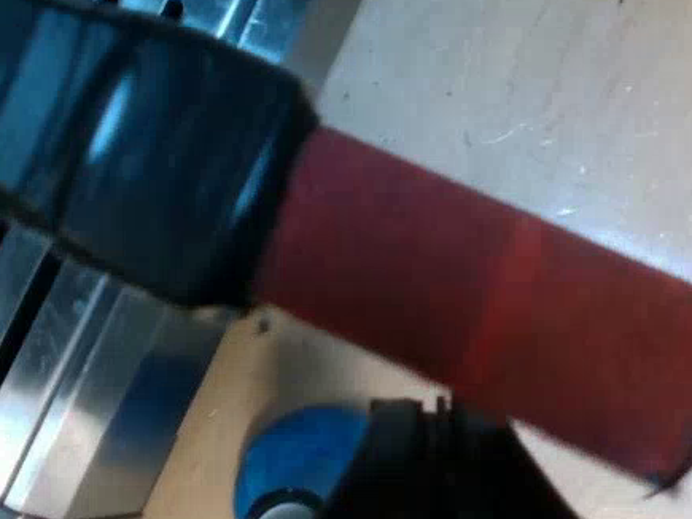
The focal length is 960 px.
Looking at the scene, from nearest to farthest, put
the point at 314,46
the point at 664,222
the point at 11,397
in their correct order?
the point at 11,397 → the point at 314,46 → the point at 664,222

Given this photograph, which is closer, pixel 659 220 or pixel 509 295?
pixel 509 295

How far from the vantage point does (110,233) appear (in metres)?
0.092

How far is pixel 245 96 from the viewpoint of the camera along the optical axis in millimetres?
92

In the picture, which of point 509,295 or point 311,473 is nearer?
point 509,295

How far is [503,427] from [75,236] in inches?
1.89

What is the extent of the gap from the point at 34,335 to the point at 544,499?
175mm

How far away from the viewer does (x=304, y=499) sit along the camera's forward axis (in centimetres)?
21.7

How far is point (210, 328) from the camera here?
0.270 meters

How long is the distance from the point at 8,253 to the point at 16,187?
155mm

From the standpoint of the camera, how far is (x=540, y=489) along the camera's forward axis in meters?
0.091

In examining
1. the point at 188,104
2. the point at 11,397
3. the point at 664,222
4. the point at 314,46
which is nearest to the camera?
the point at 188,104

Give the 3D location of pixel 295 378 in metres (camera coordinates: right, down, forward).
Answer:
(-0.015, 0.035, 0.288)

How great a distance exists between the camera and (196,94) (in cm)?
9.2

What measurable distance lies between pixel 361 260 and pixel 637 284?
0.027 m

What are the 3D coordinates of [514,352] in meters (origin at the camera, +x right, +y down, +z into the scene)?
(0.016, 0.009, 0.093)

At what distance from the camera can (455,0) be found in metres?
0.291

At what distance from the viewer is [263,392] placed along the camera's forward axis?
0.946ft

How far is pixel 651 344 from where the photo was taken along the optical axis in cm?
9.2

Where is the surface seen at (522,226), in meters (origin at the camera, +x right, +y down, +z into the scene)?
(0.017, -0.003, 0.093)

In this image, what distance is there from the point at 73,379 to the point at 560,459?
0.452 feet

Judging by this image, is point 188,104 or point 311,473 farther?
point 311,473

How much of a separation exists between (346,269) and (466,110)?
0.667ft
